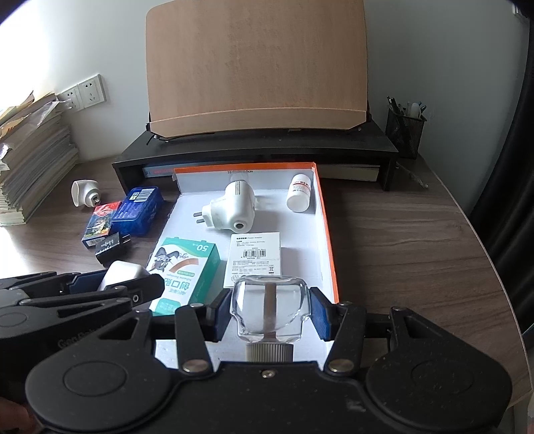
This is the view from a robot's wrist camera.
the small white bottle at (299,193) est. width: 3.1 cm
depth at the small white bottle at (299,193): 33.5 cm
spatial distance the orange-rimmed box at (306,256) to the small white bottle at (299,193): 9.0 cm
